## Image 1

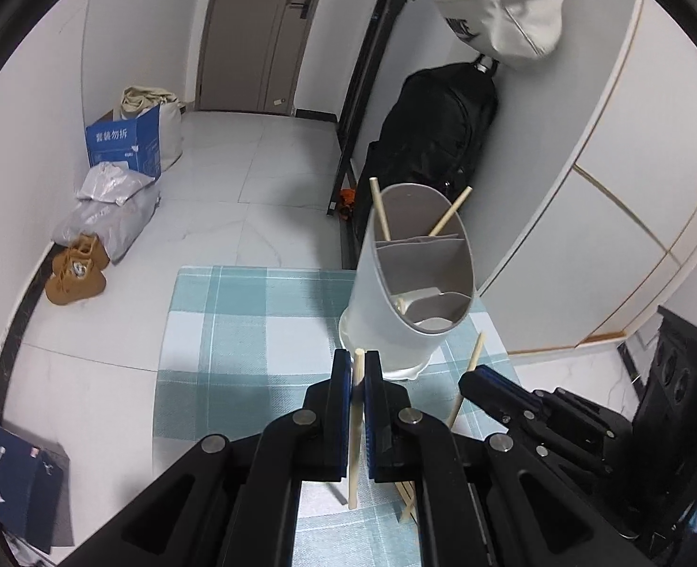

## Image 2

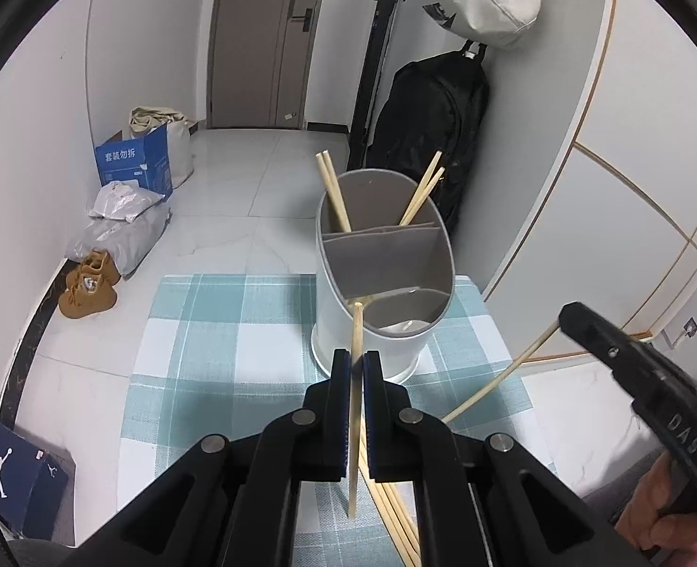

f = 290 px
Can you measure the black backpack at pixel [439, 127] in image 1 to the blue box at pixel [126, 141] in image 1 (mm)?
Approximately 1143 mm
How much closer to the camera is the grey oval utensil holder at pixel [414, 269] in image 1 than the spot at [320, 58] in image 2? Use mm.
1485 mm
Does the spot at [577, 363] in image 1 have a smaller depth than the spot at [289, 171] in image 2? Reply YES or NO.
YES
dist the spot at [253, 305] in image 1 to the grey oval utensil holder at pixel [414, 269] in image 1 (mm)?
Approximately 189 mm
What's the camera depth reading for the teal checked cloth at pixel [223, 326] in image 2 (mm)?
Approximately 300 mm
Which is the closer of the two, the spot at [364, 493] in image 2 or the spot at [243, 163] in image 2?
The spot at [364, 493] in image 2
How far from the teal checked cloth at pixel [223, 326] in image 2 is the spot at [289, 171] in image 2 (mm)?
Approximately 1422 mm
